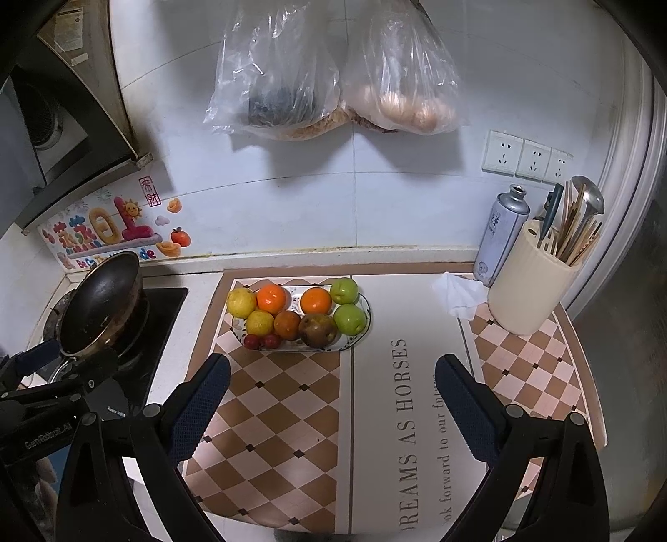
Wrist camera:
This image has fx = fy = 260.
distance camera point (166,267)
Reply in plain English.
From the lens, point (166,267) is about 635 mm away.
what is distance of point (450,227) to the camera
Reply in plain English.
Point (450,227) appears at a camera distance of 543 mm.
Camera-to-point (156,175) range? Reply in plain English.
The distance from the camera to point (156,175) comes out to 440 mm.
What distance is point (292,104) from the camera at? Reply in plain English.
From the viewpoint of this photo, point (292,104) is 275 mm away.
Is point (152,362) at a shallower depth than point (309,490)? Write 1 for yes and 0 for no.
0
